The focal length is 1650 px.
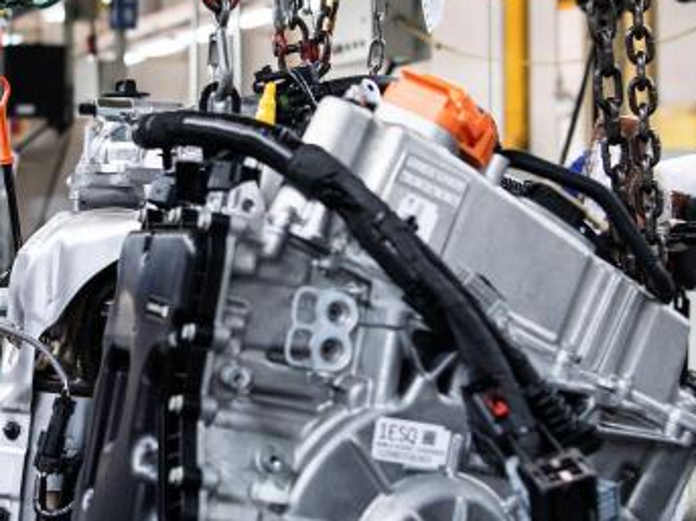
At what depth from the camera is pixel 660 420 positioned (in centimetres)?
183

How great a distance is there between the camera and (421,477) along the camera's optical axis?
1.72 metres

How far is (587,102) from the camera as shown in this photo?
9.10 metres

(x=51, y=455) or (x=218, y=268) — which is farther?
(x=51, y=455)

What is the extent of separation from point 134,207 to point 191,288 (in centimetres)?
58

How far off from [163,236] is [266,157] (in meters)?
0.13

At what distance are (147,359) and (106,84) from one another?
10268 mm

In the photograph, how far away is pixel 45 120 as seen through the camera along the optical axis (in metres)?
12.0

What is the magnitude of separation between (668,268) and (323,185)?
731mm

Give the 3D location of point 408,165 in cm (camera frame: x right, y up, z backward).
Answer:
(6, 10, -172)

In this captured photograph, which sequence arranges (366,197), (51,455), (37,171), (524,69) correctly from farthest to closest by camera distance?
(37,171) > (524,69) > (51,455) > (366,197)

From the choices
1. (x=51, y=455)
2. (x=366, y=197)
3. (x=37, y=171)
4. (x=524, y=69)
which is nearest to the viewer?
(x=366, y=197)

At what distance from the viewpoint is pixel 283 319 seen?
1.70 m

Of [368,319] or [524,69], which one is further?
[524,69]

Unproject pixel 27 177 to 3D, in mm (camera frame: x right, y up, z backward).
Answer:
(-2722, 706, -13895)

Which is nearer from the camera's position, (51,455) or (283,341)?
(283,341)

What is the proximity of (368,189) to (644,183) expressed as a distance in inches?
21.3

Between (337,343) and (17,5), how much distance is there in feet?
4.34

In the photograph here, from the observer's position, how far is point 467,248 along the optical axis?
174 cm

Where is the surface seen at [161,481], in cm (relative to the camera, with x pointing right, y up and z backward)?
(-19, -22, -165)

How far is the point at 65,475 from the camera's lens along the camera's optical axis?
6.85ft

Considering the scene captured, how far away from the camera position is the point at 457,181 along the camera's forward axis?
1735 mm

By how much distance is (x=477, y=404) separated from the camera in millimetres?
1700
